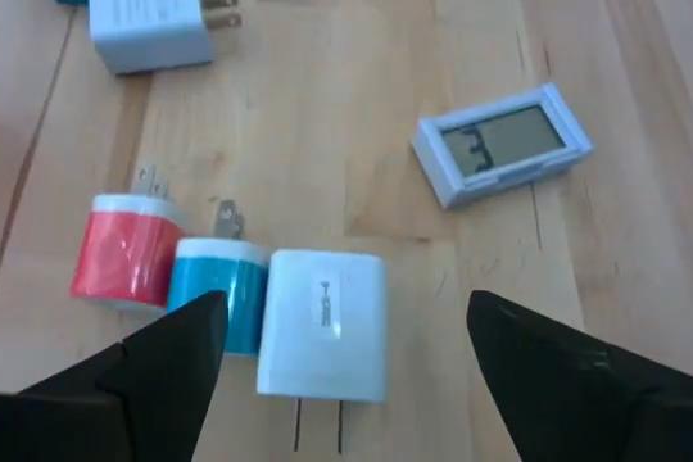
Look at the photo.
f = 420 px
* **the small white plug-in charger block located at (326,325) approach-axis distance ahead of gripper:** 0.009 meters
